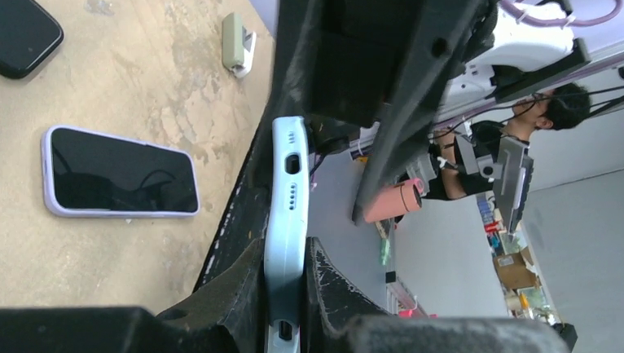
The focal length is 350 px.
Q: Tell me the distance between the spot at column 375, row 244 and the spot at column 592, row 318. Answer in meters.
A: 2.38
Q: Tell me the distance between the spot at column 615, row 312 and the spot at column 563, row 301. Answer in meters.
A: 0.28
Q: Tell me the distance between the spot at column 427, row 230 and the spot at column 603, row 294. Answer in meters.
A: 1.22
Q: From the camera, how far is the spot at column 592, row 318? Answer in meters.
A: 2.32
